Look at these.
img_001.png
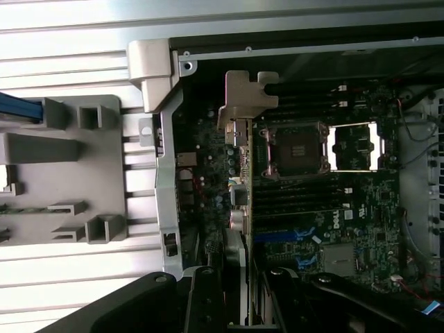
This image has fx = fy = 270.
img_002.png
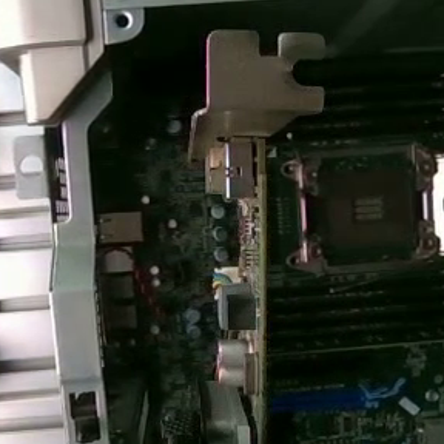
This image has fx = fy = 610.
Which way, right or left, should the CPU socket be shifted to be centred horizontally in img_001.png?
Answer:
Left.
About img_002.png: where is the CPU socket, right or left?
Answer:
Right.
